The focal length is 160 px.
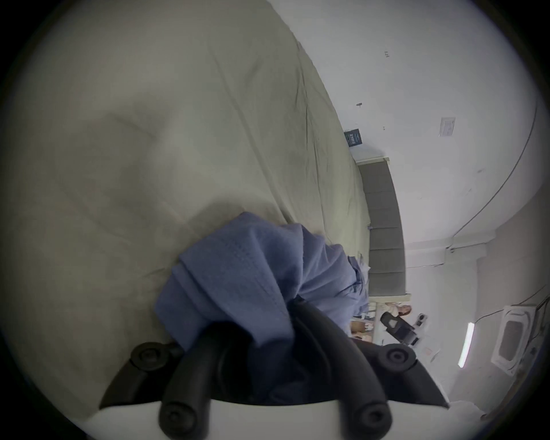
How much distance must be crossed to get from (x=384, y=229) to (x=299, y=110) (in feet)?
3.782

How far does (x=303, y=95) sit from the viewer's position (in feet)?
0.774

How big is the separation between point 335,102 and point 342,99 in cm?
5.5

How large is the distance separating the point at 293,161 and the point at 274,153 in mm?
36

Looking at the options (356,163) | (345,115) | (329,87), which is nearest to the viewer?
(329,87)

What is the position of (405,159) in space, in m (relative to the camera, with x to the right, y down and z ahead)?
(1.280, -0.605, 1.189)

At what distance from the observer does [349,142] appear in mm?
1193

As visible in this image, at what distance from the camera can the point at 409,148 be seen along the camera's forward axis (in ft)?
3.462

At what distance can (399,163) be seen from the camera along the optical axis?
49.78 inches

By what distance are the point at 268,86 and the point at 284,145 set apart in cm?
7.4

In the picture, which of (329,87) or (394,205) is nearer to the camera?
(329,87)

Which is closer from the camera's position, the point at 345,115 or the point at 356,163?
the point at 345,115

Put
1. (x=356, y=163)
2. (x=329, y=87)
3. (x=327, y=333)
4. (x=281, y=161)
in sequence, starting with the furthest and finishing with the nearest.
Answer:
(x=356, y=163) → (x=329, y=87) → (x=281, y=161) → (x=327, y=333)

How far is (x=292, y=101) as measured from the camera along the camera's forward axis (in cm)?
18.6

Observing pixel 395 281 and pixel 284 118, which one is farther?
pixel 395 281

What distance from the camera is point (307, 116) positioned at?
0.232m

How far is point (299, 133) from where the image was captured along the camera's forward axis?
193 millimetres

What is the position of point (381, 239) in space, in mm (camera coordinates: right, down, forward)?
(776, 138, 1020)

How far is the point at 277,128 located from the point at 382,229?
120.5 cm

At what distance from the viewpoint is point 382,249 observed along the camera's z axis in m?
0.994

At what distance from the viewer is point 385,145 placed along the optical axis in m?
1.118

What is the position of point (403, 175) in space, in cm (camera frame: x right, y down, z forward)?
(143.0, -50.8, 140.4)

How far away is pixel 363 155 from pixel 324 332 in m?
1.608
